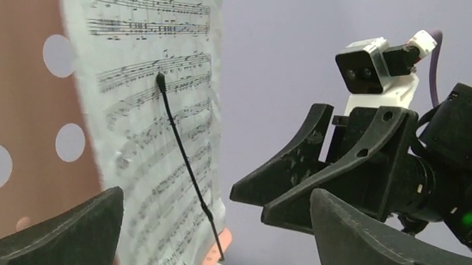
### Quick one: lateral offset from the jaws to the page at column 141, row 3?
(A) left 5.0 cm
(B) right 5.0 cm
A

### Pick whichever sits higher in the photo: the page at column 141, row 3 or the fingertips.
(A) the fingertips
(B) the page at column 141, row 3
B

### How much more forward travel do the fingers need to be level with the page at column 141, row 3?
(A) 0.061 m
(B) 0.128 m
B

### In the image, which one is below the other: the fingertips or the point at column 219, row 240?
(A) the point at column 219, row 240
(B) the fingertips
A

